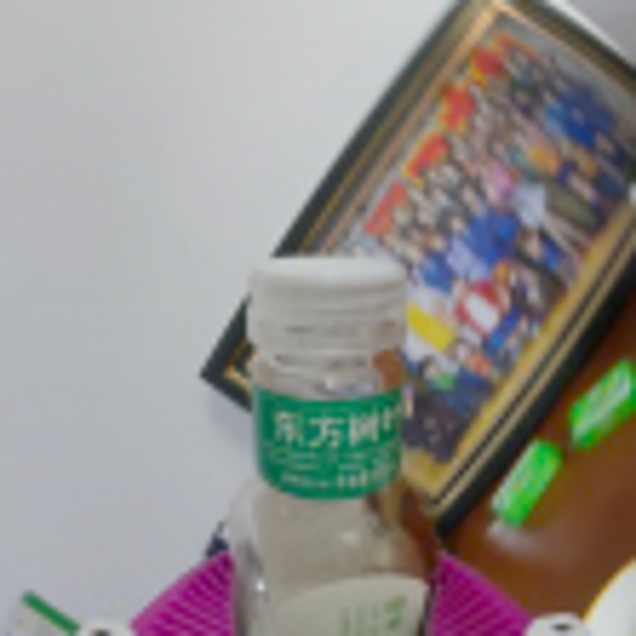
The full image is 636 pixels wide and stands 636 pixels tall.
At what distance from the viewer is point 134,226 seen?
0.599 metres

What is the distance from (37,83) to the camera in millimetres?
571

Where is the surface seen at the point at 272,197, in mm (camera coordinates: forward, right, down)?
(587, -55, -145)

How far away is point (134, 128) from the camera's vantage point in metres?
0.580

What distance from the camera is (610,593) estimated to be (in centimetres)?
19.5

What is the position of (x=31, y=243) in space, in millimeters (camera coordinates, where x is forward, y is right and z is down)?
(605, -395, -110)

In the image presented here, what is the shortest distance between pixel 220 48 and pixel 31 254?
0.372m

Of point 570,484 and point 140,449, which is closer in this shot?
point 570,484

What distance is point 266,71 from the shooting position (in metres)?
0.564

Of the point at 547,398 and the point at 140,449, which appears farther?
the point at 140,449

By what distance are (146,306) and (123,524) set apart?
33.1cm

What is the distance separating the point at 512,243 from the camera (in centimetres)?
50.1

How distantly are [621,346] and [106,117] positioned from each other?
0.671m

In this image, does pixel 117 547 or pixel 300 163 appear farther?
pixel 117 547

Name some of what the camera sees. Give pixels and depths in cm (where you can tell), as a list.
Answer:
- colourful picture box (535, 169): 49.0 cm
- plastic water bottle (329, 524)

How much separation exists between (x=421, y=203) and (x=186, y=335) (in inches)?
12.78

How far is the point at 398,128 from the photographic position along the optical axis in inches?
20.22

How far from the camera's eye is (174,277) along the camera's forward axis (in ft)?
1.987
